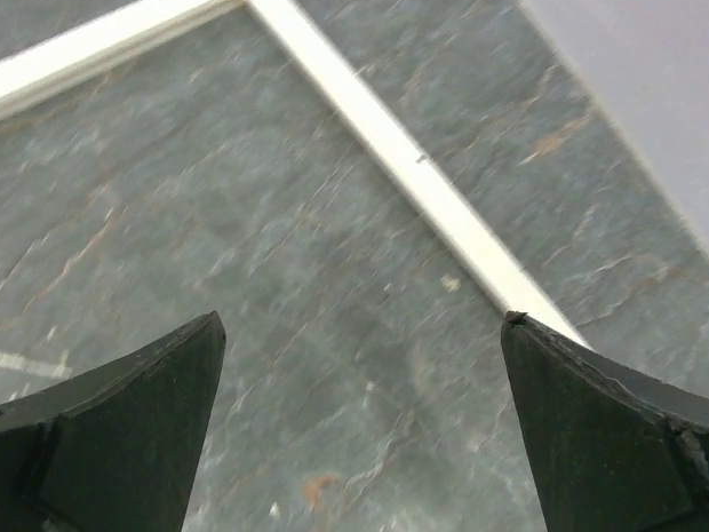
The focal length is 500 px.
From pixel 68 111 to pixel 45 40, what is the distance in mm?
57

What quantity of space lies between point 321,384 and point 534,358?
0.484 ft

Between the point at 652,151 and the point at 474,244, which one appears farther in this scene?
the point at 652,151

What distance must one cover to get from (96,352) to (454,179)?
0.216 metres

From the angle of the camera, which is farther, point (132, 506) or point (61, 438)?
point (132, 506)

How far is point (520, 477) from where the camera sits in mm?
240

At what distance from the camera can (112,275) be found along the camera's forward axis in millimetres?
264

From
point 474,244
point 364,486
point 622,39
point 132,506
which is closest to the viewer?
point 132,506

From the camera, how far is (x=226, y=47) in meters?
0.317

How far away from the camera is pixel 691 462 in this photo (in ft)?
0.203

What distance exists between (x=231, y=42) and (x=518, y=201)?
20.7 cm

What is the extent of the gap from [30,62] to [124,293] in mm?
148

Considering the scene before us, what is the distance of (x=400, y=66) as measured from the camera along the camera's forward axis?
31.9 cm

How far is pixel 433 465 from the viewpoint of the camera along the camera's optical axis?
240 mm

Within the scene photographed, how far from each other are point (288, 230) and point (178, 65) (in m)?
0.132

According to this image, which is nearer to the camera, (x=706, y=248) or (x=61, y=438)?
(x=61, y=438)

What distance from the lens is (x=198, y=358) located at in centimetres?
12.7

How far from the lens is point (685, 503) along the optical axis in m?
0.063

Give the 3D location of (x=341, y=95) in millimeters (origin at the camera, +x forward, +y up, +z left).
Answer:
(295, 101, 8)

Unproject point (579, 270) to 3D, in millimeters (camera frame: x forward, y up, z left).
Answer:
(278, -3, -128)

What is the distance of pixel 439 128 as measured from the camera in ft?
1.000

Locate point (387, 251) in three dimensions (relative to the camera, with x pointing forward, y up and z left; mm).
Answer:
(276, 8, -18)

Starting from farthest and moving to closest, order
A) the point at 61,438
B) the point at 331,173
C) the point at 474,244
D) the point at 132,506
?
the point at 331,173 → the point at 474,244 → the point at 132,506 → the point at 61,438
